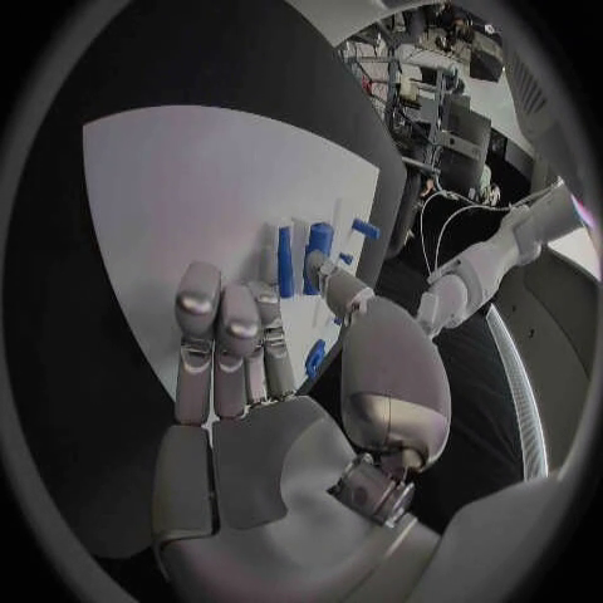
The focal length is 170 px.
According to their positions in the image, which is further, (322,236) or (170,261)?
(322,236)

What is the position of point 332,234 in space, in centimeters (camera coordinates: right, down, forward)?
(3.4, -5.2, 15.8)

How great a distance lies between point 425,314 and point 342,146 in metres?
0.28

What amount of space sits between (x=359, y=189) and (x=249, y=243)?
206 mm

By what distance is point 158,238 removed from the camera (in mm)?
73

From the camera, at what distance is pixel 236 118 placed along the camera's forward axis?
3.04 inches

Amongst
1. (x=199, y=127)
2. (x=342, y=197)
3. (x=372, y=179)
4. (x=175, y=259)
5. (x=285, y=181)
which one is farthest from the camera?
(x=372, y=179)

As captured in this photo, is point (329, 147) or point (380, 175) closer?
point (329, 147)

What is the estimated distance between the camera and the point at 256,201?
11.5 centimetres

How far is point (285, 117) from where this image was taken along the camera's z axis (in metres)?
0.10

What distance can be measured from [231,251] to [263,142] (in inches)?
2.66

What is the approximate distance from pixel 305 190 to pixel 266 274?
7.5 cm

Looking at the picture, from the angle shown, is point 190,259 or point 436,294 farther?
point 436,294

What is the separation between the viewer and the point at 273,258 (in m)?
0.15

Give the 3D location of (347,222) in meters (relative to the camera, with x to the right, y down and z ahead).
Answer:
(0.076, -0.093, 0.237)

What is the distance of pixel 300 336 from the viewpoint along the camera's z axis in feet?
0.87

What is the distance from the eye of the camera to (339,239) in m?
0.23

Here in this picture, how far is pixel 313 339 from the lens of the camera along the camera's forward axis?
1.062 feet

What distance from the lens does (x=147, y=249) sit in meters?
0.07

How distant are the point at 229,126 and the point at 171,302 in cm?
9.6

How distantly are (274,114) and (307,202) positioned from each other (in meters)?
0.07

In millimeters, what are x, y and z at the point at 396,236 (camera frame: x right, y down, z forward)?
(886, -456, 1316)

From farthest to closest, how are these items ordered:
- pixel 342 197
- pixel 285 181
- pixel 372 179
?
pixel 372 179
pixel 342 197
pixel 285 181
